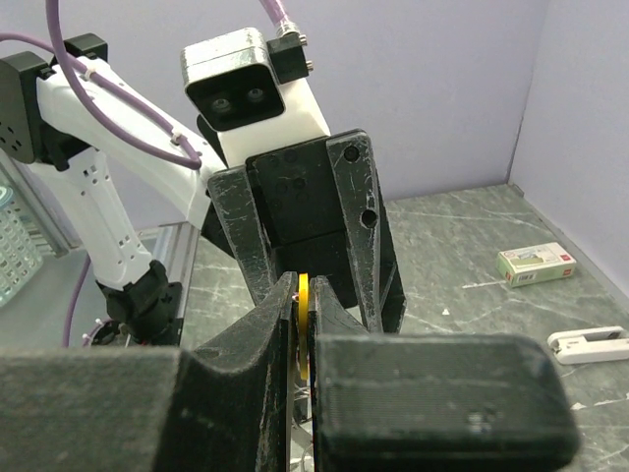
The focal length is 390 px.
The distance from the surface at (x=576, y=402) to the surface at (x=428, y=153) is fifty-four centimetres.
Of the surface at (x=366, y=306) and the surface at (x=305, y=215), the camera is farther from the surface at (x=305, y=215).
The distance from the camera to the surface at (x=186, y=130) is thirty-five centimetres.
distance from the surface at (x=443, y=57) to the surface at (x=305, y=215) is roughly sixty-four centimetres
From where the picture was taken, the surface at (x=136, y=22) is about sixty-two centimetres away.
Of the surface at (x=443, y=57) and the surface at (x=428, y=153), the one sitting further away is the surface at (x=428, y=153).
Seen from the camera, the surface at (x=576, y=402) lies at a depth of fifty centimetres.
